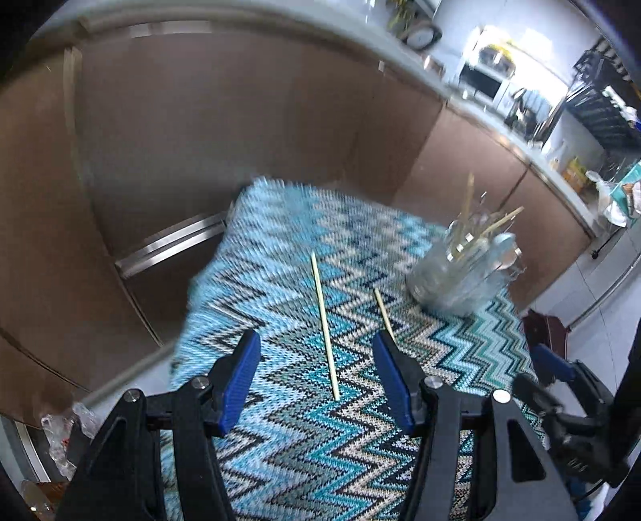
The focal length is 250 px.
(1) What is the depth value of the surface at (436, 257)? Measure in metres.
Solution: Close to 0.294 m.
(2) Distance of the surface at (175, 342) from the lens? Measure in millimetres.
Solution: It's 539 mm away.
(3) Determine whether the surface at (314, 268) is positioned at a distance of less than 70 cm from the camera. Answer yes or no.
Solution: yes
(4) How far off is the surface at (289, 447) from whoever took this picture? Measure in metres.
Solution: Around 0.181 m.
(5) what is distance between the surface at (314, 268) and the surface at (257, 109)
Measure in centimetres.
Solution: ~24.7 cm
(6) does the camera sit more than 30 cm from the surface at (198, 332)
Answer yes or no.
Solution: no
